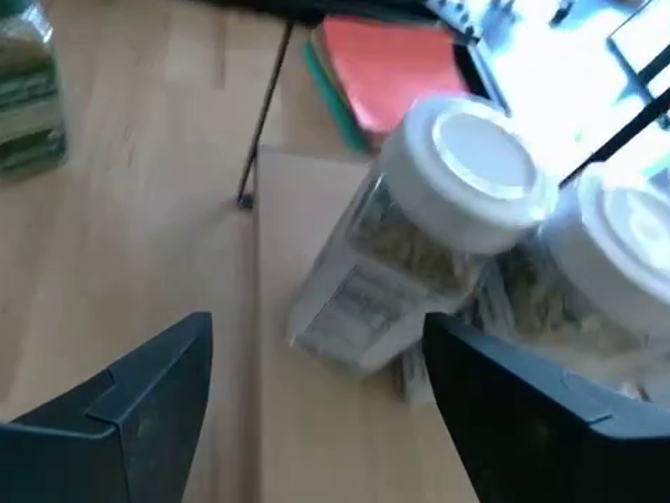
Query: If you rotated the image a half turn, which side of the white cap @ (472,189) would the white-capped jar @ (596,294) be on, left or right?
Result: Left
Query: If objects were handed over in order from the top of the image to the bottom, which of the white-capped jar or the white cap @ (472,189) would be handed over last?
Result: The white-capped jar
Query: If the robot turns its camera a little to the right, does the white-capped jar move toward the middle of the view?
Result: Yes
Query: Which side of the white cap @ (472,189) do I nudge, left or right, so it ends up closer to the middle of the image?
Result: Right
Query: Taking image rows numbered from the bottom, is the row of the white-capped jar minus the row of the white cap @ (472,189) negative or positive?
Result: Negative
